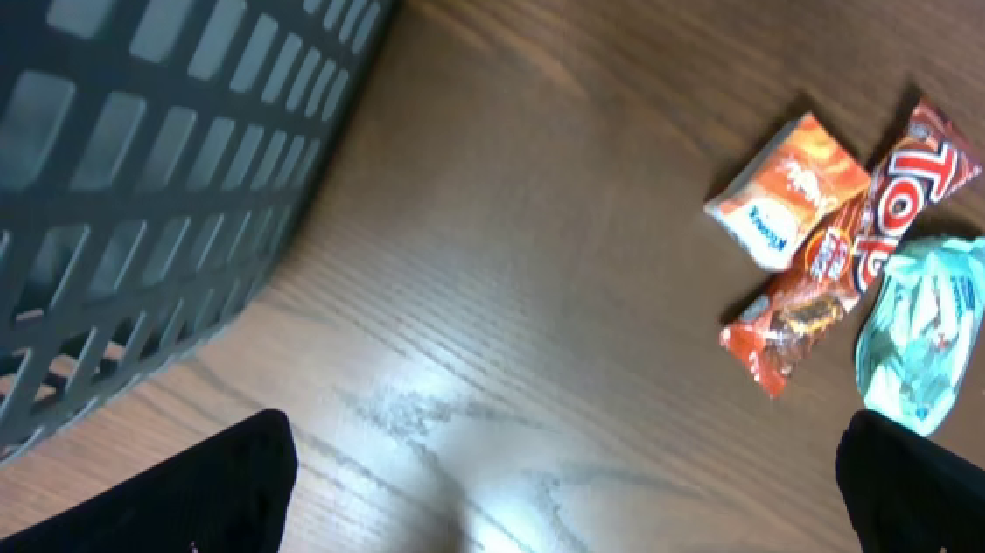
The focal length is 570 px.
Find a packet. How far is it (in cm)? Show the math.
Position in the image: (802, 177)
Edge pixels: (740, 242), (839, 143)
Size in pixels = sqrt((839 - 740)^2 + (242 - 143)^2) = 140 px
Actual size: about 7.4 cm
Distance from the camera = focal length * actual size / size in pixels = 570 * 7.4 / 140 = 30.1 cm
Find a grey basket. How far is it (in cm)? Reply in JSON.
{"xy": [193, 30], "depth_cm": 15.1}
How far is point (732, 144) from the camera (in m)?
0.33
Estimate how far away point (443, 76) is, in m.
0.33
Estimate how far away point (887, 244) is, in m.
0.30
